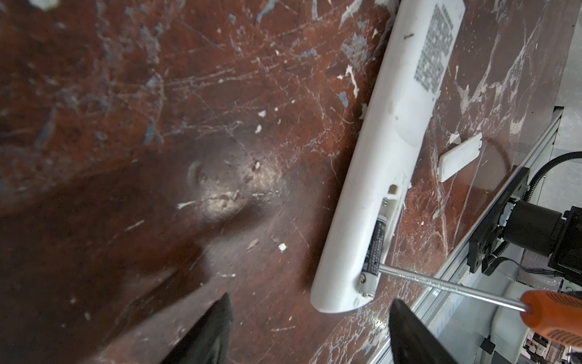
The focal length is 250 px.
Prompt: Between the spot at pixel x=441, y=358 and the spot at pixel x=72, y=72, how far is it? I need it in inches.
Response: approximately 4.7 inches

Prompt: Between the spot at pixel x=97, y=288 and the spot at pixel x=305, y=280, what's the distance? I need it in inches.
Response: approximately 3.8 inches

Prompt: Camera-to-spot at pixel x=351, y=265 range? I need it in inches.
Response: approximately 5.1 inches

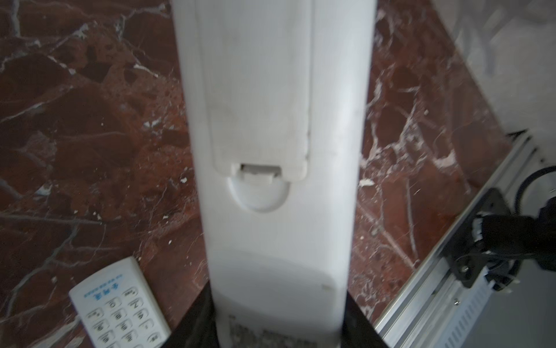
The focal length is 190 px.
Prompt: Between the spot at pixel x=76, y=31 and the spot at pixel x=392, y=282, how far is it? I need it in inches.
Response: approximately 19.9 inches

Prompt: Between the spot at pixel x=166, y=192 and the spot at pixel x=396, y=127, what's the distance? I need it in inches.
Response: approximately 14.6 inches

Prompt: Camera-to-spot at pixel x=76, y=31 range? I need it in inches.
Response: approximately 8.6 inches

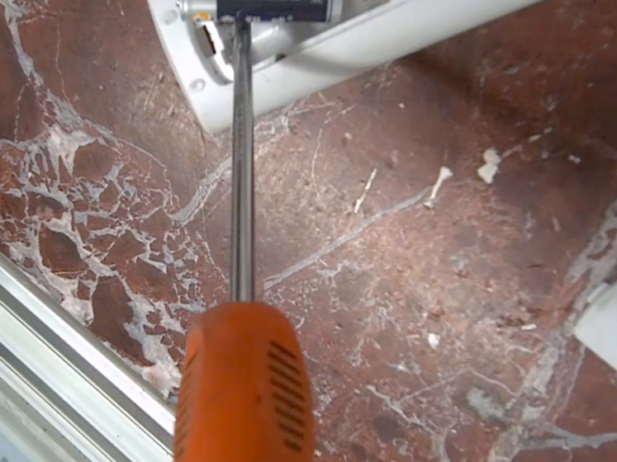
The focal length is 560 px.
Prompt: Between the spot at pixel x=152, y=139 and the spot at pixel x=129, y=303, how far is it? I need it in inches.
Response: approximately 2.7 inches

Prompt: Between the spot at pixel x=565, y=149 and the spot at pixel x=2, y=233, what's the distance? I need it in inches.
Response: approximately 8.6 inches

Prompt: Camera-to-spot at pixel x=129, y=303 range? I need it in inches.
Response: approximately 8.8 inches

